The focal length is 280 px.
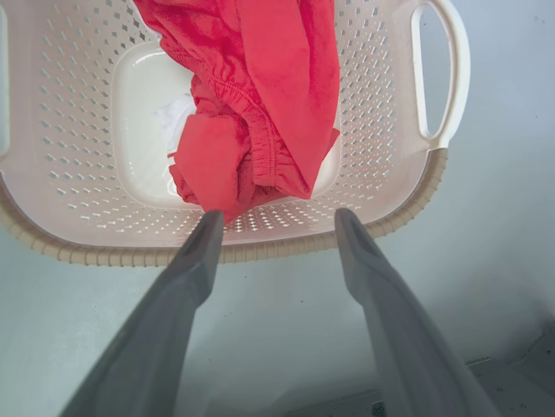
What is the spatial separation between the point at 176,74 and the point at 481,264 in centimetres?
46.2

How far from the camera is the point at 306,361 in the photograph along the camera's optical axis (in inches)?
14.52

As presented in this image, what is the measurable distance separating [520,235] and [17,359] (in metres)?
0.665

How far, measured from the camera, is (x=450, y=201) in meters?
0.370

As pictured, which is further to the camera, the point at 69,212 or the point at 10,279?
the point at 10,279

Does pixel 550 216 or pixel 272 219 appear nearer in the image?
pixel 272 219

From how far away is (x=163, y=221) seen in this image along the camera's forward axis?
0.859 feet

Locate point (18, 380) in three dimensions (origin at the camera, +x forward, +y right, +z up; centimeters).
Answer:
(33.4, -30.9, -20.5)

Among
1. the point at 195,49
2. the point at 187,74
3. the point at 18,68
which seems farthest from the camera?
the point at 187,74

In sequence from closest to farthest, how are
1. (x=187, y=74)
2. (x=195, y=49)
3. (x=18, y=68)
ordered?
1. (x=18, y=68)
2. (x=195, y=49)
3. (x=187, y=74)

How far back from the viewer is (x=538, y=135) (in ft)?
1.226

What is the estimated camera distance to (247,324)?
359 mm

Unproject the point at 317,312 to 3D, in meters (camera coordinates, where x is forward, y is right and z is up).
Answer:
(0.366, 0.051, -0.133)

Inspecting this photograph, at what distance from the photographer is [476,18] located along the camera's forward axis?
35.9cm

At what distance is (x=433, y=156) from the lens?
21.3 cm

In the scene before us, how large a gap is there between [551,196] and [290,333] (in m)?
0.412

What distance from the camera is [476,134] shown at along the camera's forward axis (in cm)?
36.5

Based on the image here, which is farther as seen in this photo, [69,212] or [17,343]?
[17,343]

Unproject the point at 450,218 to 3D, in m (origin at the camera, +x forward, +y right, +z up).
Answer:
(0.372, 0.231, -0.013)

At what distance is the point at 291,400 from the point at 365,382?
0.328 feet

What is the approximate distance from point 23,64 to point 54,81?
0.028 meters

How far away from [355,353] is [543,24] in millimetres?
531

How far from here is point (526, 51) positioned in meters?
0.367
